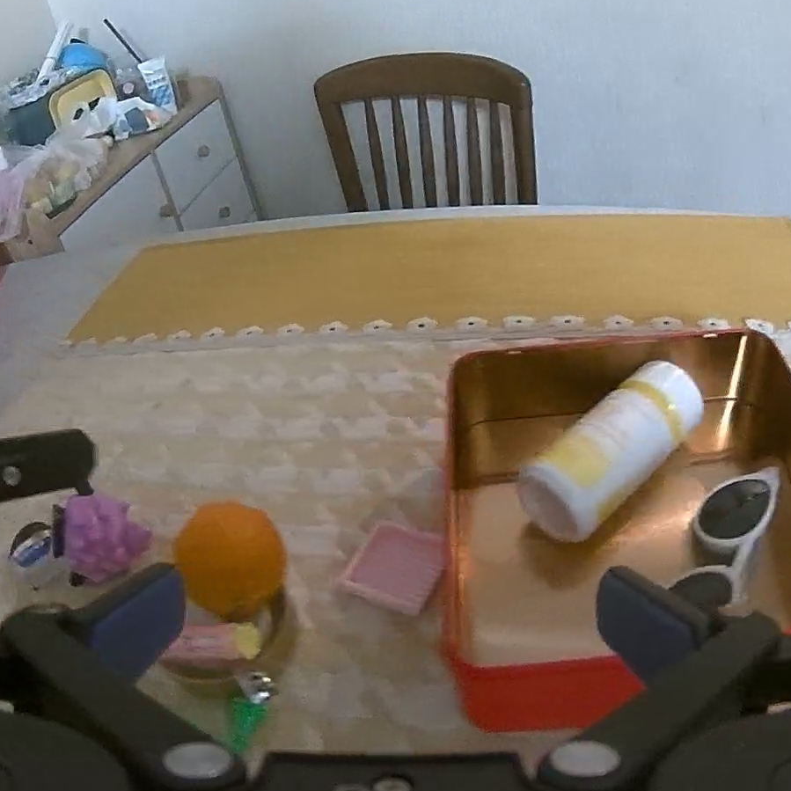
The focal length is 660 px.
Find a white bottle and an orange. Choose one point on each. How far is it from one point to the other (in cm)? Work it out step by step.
White bottle: at (606, 456), depth ≈ 29.3 cm
Orange: at (230, 555), depth ≈ 27.2 cm
Gap in the image plane ≈ 17.4 cm
Depth gap = 29.3 - 27.2 = 2.1 cm
Distance = √(gap in the image plane² + depth gap²) = √(17.4² + 2.1²) = 17.5 cm
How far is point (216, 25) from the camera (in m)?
1.09
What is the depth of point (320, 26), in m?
1.07
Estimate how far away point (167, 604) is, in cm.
11.5
